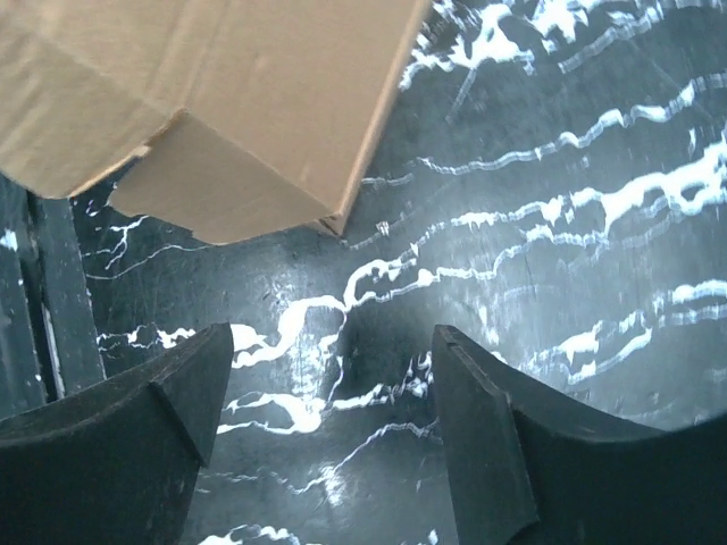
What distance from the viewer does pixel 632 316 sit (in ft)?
0.766

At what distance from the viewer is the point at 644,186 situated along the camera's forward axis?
0.237 m

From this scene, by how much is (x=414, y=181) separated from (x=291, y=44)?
11.5cm

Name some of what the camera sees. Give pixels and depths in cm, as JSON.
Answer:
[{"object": "box", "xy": [214, 68], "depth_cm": 12.2}]

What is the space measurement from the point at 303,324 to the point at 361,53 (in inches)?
5.07

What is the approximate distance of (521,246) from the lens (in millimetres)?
241

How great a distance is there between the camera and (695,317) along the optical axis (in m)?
0.231

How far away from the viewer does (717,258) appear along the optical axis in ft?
0.760

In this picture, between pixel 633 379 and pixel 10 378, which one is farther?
pixel 10 378

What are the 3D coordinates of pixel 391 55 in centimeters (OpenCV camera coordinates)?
(1.2, -9.2, 20.9)

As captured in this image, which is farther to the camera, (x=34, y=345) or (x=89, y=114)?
(x=34, y=345)

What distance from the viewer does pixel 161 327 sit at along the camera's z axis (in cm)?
25.6

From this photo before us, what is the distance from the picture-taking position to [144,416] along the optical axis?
0.087m

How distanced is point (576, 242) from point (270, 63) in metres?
0.169

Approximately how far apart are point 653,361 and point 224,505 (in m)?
0.221

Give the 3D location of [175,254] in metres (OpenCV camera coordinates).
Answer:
(-0.099, -0.009, 0.258)

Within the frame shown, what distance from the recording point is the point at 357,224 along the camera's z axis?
25.0 cm

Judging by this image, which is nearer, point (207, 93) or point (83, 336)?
point (207, 93)
